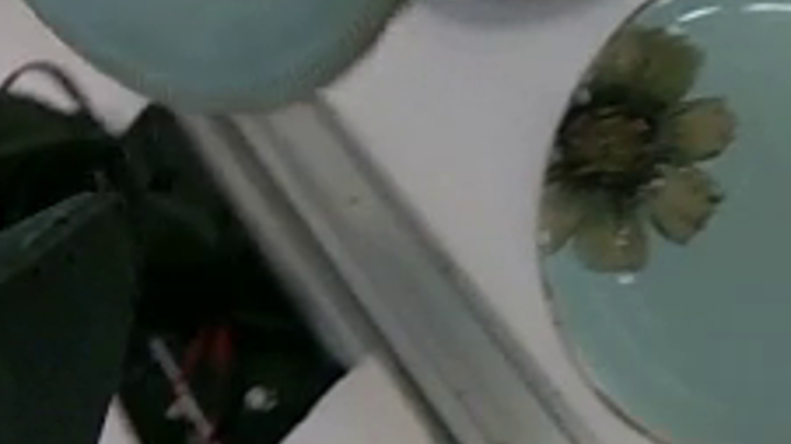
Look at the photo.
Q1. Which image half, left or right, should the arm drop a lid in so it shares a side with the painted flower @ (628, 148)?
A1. right

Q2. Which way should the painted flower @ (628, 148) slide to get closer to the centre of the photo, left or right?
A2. left

